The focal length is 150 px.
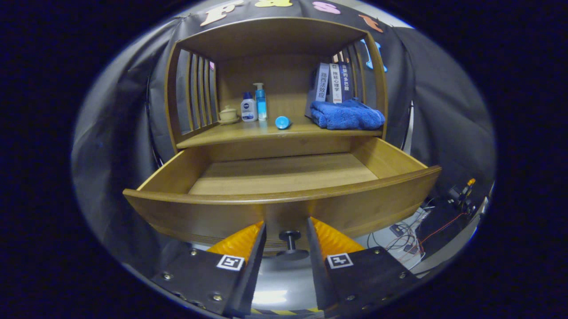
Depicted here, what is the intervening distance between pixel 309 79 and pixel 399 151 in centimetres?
51.9

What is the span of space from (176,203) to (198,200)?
1.28 inches

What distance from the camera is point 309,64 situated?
49.9 cm

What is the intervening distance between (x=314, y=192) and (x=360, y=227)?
0.346 ft

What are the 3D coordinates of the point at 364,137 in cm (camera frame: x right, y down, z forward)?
(21.5, -9.0, 36.2)

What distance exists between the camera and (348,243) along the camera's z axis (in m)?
0.086

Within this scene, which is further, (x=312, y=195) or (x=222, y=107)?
(x=222, y=107)

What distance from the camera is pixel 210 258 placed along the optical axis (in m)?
0.059

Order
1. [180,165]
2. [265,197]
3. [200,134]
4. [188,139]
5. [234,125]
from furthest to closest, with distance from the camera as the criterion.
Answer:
[234,125], [200,134], [188,139], [180,165], [265,197]

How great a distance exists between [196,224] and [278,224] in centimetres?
10.0

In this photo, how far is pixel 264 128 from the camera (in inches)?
14.31

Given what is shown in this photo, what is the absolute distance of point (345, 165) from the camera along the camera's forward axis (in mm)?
383

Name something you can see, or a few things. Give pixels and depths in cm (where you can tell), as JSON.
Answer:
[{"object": "folded blue towel", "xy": [346, 114], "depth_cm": 29.0}, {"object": "countertop", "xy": [266, 131], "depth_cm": 32.5}, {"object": "small cream lidded cup", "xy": [228, 114], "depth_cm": 49.9}, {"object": "taller clear blue pump bottle", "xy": [260, 102]}, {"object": "dark knob", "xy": [290, 243], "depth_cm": 12.3}]

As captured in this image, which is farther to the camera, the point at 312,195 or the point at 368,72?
the point at 368,72

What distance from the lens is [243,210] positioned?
0.123m

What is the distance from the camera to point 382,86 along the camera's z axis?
255mm

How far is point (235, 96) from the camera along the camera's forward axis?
55.0 cm

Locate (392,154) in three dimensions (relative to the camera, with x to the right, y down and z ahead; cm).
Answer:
(23.0, -2.7, 26.0)
